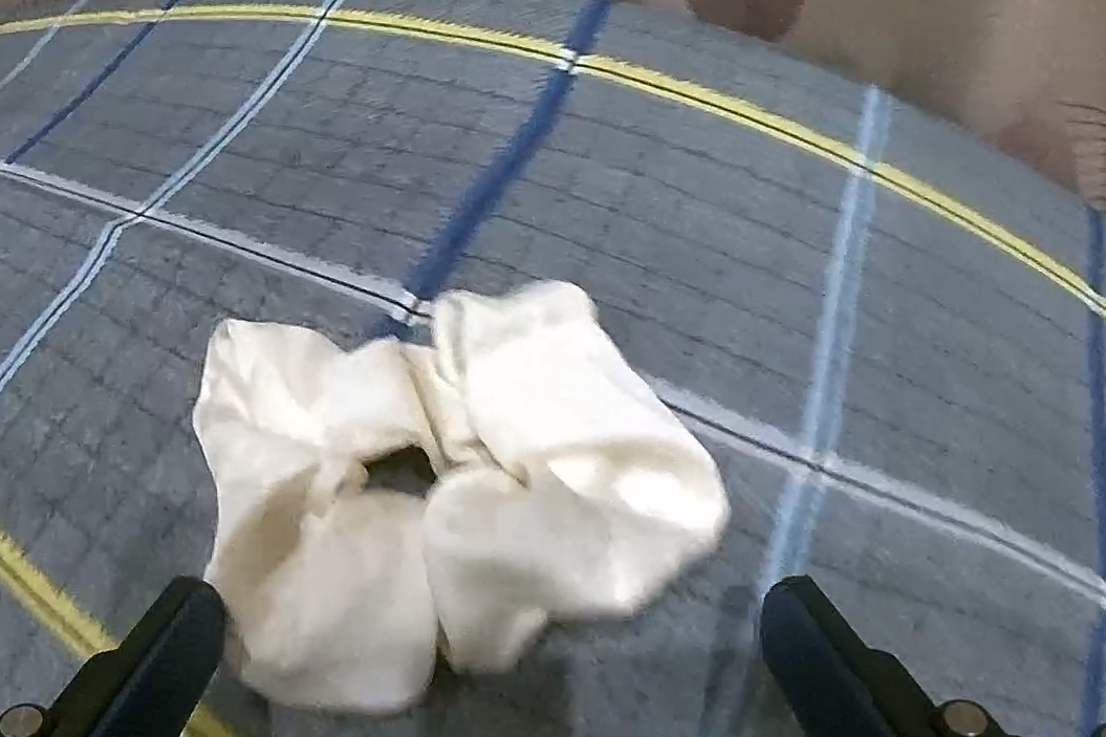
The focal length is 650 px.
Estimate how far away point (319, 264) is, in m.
0.165
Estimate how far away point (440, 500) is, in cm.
10.0
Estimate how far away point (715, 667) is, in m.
0.111
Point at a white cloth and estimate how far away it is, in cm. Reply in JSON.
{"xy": [569, 500], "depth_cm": 10.0}
